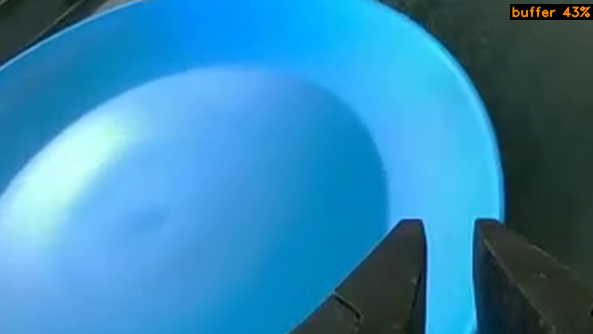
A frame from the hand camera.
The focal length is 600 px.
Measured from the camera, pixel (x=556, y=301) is 2.8 in away.
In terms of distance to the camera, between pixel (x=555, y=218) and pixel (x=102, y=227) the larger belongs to pixel (x=102, y=227).
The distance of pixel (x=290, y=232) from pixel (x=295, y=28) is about 3.9 in.
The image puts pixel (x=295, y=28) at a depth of 10.7 in.
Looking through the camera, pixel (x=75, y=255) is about 9.7 in away.
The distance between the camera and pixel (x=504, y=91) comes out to 9.5 in.
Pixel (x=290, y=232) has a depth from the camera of 8.9 in.
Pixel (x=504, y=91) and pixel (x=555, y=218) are 2.5 in apart.
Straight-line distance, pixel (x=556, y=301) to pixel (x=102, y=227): 8.3 in.
